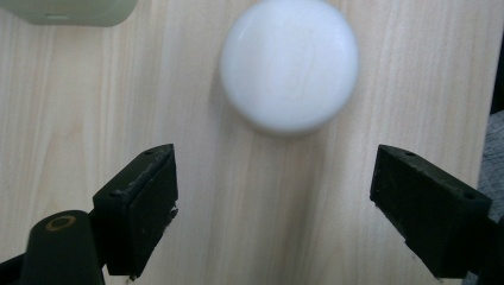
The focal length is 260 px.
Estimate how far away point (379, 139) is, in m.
0.145
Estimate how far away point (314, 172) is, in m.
0.150
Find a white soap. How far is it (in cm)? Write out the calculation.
Position in the image: (289, 58)
Opposite edges: (220, 67), (357, 67)
Apparent size = 357 - 220 = 137 px
True size ≈ 6.1 cm
Distance from the camera = focal length * true size / apparent size = 260 * 6.1 / 137 = 11.6 cm
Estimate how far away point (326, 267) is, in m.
0.151
